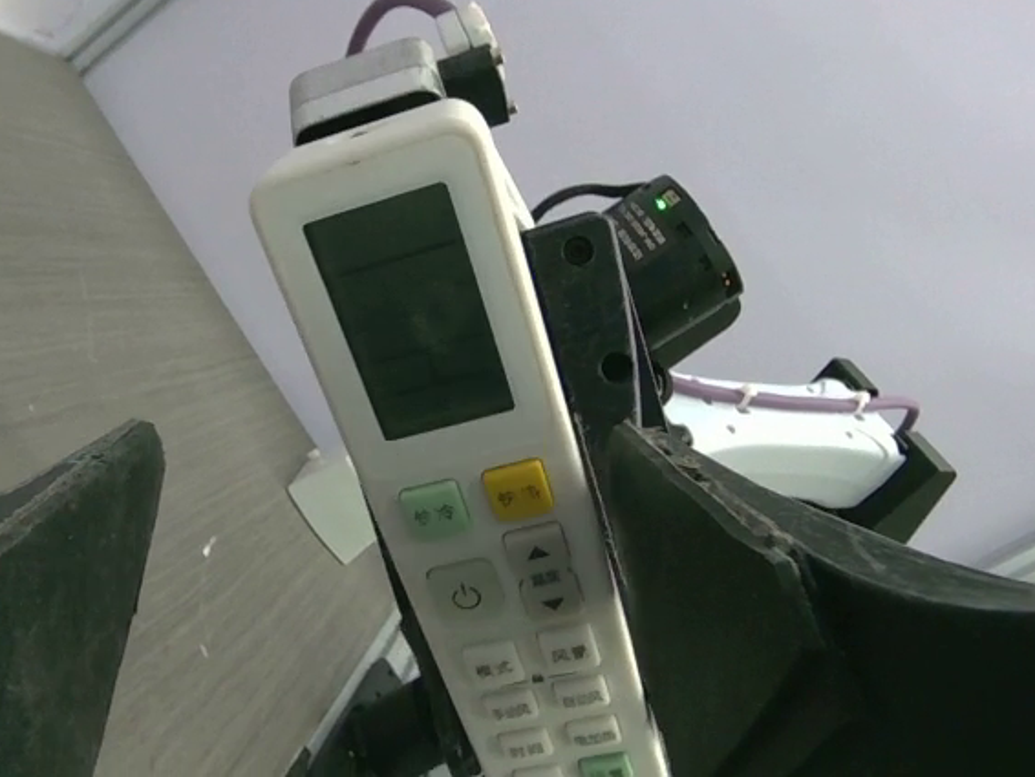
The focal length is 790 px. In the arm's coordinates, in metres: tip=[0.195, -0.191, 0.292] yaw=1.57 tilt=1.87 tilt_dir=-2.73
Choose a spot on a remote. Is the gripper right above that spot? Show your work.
Remote: at (441, 393)
Going straight down, the gripper lands: below the picture
Offset right in the picture ≈ -0.012 m
Offset up in the picture ≈ -0.025 m (measured in the arm's xy plane; from this camera angle, the point appears above the landing spot)
Picture right, in the arm's axes = (cos(yaw), sin(yaw)) = (cos(1.57), sin(1.57)) = (0.001, 1.000)
Picture up, in the arm's axes = (-sin(yaw), cos(yaw)) = (-1.000, 0.001)
Move = offset right × picture right + offset up × picture up = -0.012 × (0.001, 1.000) + (-0.025) × (-1.000, 0.001) = (0.025, -0.012) m
Target = tip + move = (0.195, -0.191) + (0.025, -0.012) = (0.220, -0.203) m
Distance to move = √(0.025² + (-0.012)²) = 0.028 m
Lined up (within 0.02 m)? 0.028 ≥ 0.02, so no
